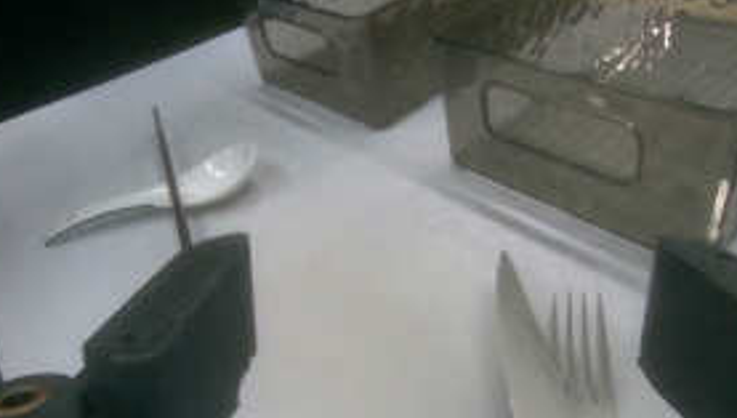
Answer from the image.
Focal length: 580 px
1. How much distance separates the camera from the spot at <554, 392>?
19.0 centimetres.
2. How much distance separates the camera from the spot at <152, 227>?
33.9 centimetres.
3. How much distance separates the camera from the spot at <179, 350>?
7.1 centimetres.
4. How much distance separates the camera from the spot at <325, 390>?
22.7 centimetres.
